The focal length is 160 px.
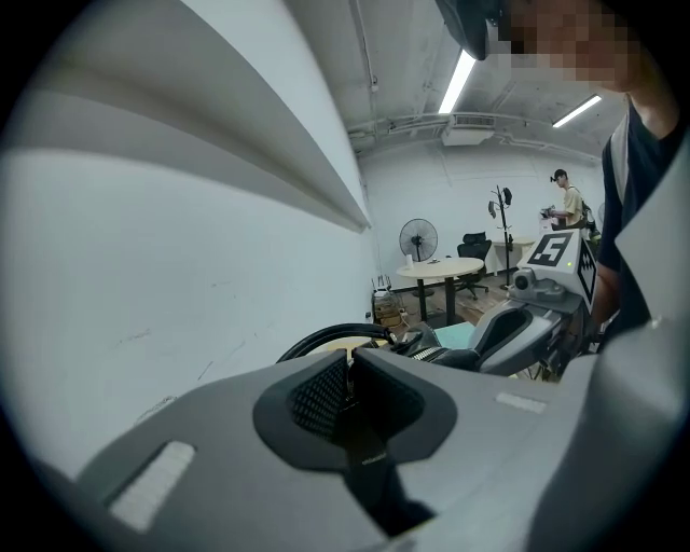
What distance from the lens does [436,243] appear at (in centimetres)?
261.5

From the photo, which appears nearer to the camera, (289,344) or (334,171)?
(289,344)

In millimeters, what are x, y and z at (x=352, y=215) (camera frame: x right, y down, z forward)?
(61, -561, 1546)

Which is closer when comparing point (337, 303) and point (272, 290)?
point (272, 290)

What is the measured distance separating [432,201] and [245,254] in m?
3.188

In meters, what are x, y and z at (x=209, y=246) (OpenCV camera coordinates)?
(-0.249, -0.047, 0.245)

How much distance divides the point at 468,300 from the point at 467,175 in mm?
2360

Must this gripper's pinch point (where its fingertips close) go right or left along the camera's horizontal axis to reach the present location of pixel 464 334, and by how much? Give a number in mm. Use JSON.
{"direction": "right", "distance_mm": 405}

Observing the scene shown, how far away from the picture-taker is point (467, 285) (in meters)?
2.314

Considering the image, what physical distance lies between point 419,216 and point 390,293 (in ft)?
5.159

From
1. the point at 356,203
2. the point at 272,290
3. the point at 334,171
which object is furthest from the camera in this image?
the point at 356,203

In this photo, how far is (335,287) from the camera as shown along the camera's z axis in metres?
0.893

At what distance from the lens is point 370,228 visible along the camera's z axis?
2825 mm

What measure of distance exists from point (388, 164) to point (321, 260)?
2.961 m

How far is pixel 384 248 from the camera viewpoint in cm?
292.7

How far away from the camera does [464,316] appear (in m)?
1.771

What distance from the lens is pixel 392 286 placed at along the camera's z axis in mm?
2968

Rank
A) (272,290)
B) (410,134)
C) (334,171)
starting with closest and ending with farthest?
1. (272,290)
2. (334,171)
3. (410,134)

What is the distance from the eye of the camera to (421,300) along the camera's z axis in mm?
1876

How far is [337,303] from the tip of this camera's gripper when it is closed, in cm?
78.5

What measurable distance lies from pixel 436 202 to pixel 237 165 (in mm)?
3164

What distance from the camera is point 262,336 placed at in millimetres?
338

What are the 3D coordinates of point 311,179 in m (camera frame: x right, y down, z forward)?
(-0.153, -0.408, 0.651)

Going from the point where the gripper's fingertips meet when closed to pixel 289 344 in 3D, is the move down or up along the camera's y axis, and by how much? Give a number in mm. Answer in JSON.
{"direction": "down", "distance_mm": 152}

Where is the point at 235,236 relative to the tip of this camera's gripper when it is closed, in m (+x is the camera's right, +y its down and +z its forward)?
(-0.245, -0.130, 0.197)

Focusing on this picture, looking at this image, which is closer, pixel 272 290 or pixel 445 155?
pixel 272 290

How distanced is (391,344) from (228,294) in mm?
300
